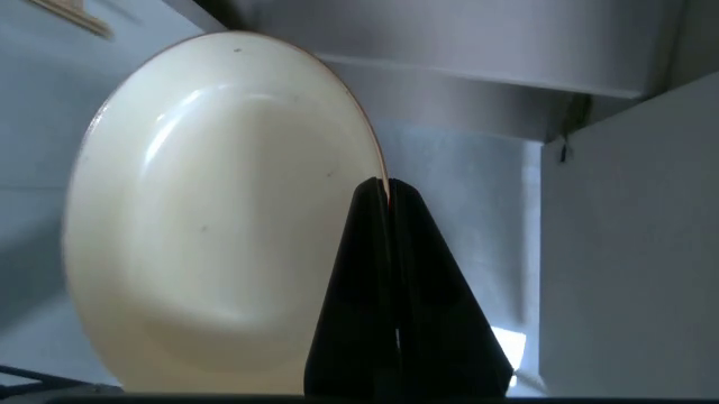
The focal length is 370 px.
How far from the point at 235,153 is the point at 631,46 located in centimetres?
34.5

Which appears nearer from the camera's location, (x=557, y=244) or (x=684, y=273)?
(x=684, y=273)

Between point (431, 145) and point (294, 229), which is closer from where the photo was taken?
point (294, 229)

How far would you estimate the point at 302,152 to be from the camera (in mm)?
167

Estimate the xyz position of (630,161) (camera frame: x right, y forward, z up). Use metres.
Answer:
(0.253, 0.337, 0.037)

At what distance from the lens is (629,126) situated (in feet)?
1.132

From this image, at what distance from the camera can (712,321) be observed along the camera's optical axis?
0.762ft

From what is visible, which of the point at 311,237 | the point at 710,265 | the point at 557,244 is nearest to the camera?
the point at 311,237

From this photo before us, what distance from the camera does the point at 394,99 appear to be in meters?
0.617

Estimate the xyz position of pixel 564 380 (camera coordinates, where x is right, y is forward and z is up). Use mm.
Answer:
(275, 484, -239)

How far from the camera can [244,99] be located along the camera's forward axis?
17.1 cm

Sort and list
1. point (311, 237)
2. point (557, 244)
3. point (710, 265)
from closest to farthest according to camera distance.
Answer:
1. point (311, 237)
2. point (710, 265)
3. point (557, 244)

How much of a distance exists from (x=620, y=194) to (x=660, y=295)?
10.5cm

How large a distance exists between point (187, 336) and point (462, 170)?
675 millimetres

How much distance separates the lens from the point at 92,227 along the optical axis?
167 mm

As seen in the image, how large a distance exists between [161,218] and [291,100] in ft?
0.285

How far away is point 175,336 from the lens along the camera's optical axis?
0.166m

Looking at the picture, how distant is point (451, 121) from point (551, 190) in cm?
18.8

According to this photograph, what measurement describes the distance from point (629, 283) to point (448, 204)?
449 millimetres

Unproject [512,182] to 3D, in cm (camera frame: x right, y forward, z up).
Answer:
(31.4, 74.1, 3.8)

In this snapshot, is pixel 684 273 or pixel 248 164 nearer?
pixel 248 164

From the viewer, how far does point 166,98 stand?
17.1 cm

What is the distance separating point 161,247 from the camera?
0.580 ft
